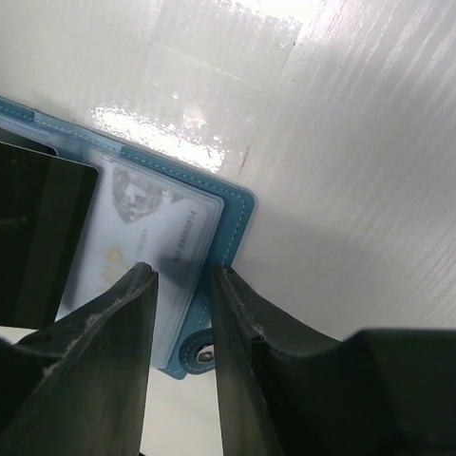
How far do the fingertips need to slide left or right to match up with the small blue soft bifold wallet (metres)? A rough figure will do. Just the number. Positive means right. -0.01
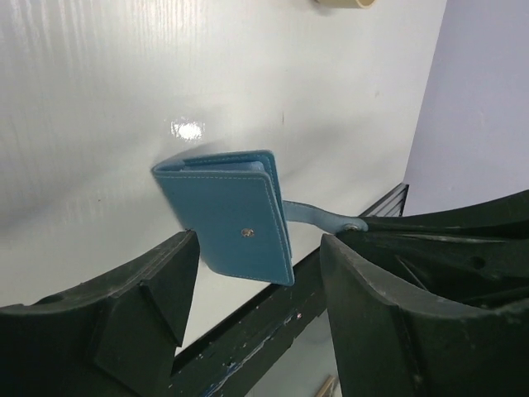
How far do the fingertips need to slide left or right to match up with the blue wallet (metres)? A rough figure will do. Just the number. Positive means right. -0.02
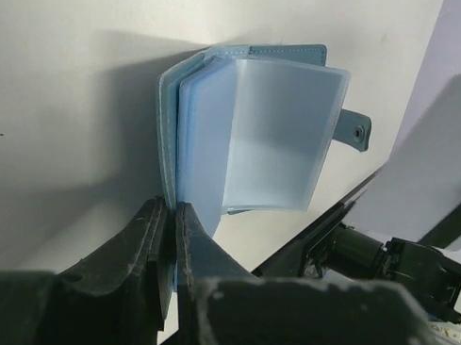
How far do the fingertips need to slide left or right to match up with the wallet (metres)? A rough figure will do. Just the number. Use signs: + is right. +0.04
